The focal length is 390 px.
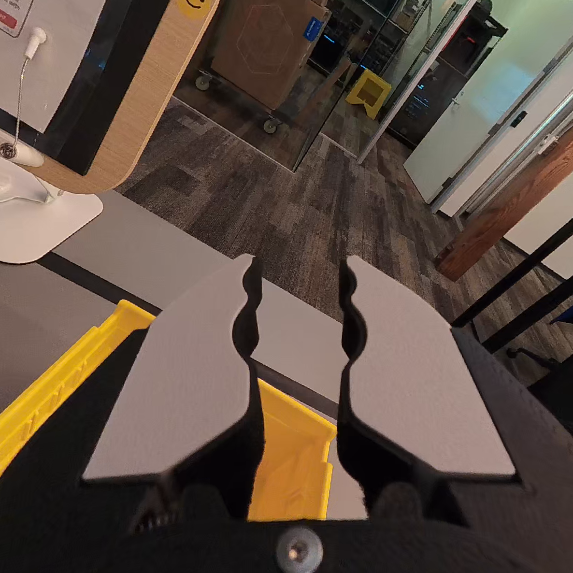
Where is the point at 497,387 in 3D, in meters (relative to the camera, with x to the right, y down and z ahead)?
(0.043, 0.020, 0.077)

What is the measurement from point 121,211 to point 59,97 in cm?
23.7

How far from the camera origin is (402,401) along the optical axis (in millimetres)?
75

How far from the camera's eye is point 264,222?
2.151 metres

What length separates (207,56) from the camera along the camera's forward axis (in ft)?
9.839

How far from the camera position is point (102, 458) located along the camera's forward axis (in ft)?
0.222

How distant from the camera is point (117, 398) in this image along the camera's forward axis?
0.078m

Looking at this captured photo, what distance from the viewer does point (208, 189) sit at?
6.824 feet

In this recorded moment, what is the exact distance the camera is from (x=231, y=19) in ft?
8.549

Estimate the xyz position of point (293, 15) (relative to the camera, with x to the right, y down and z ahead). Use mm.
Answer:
(55, -1788, 2534)

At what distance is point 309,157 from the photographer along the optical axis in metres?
3.249

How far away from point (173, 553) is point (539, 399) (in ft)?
3.922

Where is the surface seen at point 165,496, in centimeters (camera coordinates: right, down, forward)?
(-1.9, 3.4, 6.5)

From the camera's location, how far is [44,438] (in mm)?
72
